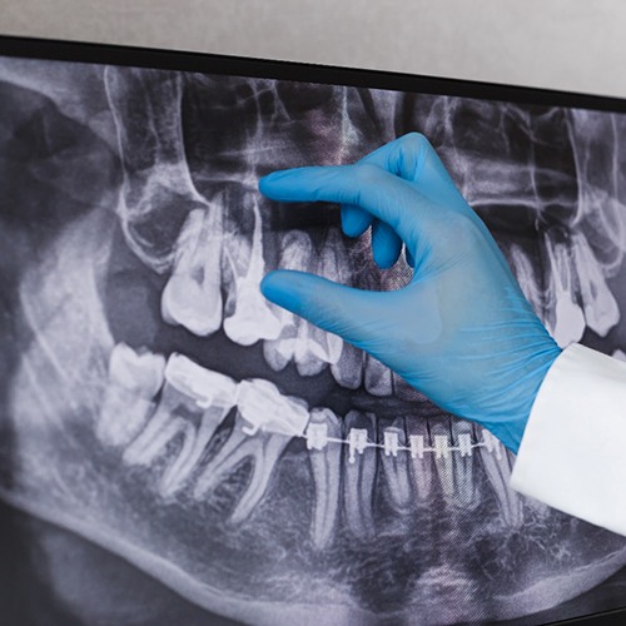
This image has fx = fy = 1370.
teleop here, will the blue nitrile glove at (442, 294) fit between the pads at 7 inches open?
yes
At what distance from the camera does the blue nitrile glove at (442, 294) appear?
67.4 centimetres
